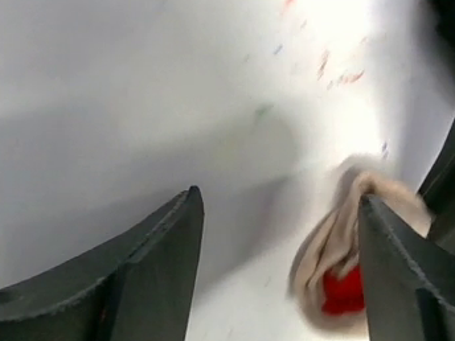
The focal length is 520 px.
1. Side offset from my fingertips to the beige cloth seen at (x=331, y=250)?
right: 18 millimetres
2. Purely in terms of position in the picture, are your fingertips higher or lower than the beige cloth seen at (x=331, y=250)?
higher
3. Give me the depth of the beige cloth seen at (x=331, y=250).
188 millimetres
